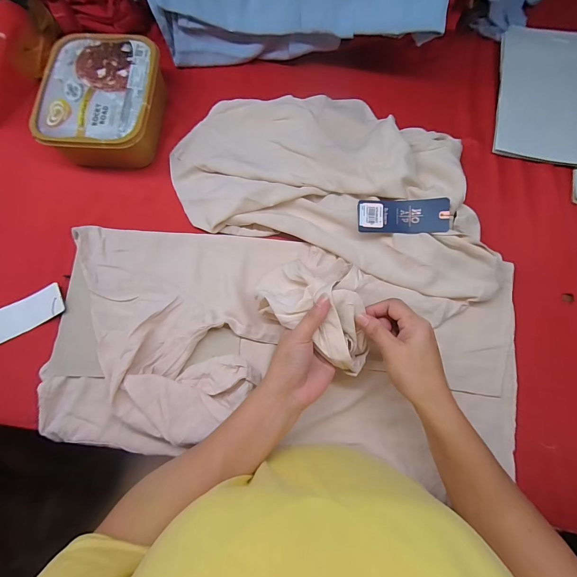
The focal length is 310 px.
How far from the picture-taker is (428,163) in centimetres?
43.7

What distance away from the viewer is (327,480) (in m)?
0.258

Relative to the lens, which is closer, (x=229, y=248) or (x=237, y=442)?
(x=237, y=442)

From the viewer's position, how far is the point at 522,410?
15.52 inches

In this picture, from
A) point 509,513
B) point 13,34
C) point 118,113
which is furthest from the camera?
point 13,34

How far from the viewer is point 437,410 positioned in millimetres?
290

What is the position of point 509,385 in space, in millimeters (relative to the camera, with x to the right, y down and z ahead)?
(287, 127, 398)

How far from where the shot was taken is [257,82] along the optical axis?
0.535 meters

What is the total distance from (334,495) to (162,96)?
611mm

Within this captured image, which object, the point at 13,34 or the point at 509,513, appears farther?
the point at 13,34

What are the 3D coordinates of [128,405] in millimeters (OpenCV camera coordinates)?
(-194, 142, 372)

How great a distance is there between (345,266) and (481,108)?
0.374m

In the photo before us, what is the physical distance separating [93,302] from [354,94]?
0.528 metres

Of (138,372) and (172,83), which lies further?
(172,83)

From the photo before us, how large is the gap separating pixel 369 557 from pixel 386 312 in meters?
0.213

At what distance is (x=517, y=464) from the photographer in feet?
1.231

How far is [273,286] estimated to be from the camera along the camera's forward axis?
0.410 m

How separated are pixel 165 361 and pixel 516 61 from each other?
75.2 cm

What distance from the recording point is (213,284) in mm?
435

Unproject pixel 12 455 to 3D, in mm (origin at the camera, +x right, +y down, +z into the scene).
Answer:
(-932, 566, 1035)

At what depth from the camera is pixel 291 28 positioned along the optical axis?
0.476 meters

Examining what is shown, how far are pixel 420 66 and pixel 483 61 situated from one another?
0.112 metres

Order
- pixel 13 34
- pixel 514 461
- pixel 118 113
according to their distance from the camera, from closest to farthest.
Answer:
pixel 514 461, pixel 118 113, pixel 13 34
